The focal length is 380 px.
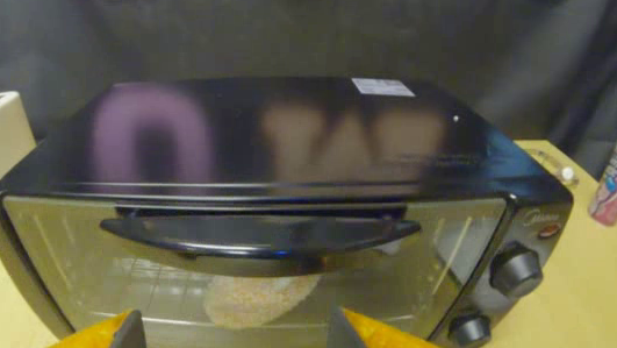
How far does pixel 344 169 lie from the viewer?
0.597 ft

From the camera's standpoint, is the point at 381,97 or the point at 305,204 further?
the point at 381,97

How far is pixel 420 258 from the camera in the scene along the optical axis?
0.187 m

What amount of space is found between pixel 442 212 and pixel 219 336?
0.520 feet

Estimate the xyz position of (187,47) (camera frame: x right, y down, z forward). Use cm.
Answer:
(-19.6, -24.6, 58.4)

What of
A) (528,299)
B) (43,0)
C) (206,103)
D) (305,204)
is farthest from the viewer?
(43,0)

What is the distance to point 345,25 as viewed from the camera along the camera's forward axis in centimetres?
58.8

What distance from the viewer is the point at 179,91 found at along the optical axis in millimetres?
281

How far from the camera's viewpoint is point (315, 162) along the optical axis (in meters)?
0.186

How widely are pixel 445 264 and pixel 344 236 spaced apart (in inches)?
3.00

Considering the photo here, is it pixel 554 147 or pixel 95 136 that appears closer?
pixel 95 136

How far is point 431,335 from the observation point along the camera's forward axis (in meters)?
0.236

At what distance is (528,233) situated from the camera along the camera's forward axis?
18.1 cm

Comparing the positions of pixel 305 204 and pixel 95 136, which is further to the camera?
pixel 95 136

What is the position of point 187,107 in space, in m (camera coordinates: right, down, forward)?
(-0.081, -0.052, 0.247)

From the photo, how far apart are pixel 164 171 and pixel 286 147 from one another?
6.5cm

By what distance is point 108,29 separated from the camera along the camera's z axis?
545mm

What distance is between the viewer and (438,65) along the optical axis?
0.637m

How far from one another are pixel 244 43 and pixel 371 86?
0.358m

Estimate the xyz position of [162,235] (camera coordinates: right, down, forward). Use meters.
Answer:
(-0.059, 0.029, 0.145)

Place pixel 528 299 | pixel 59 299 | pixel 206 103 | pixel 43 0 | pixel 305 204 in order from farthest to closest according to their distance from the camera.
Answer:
pixel 43 0 > pixel 528 299 > pixel 206 103 > pixel 59 299 > pixel 305 204

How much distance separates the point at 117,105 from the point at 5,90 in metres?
0.574

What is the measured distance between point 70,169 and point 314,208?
12.4cm
